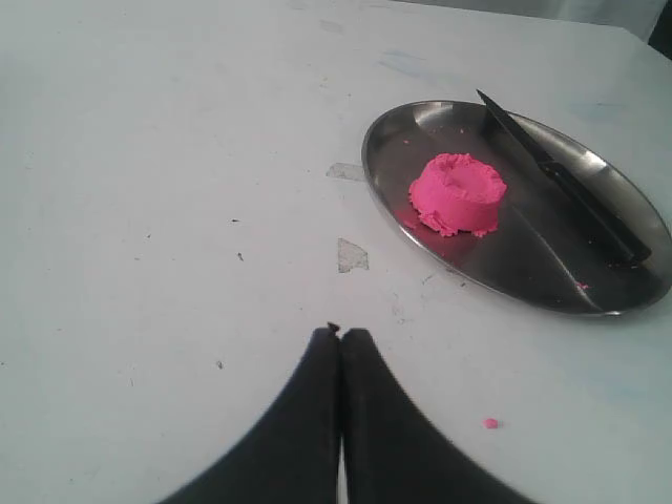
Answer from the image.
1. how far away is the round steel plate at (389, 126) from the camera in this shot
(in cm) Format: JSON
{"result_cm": 45.7}
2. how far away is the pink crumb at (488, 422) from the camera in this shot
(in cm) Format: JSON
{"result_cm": 27.1}
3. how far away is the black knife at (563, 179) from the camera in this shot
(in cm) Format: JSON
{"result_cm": 41.8}
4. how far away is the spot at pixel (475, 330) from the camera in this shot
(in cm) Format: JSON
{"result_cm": 31.6}
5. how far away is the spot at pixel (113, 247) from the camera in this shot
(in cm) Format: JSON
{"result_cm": 30.0}
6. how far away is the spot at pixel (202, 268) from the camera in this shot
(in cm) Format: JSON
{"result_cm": 30.2}
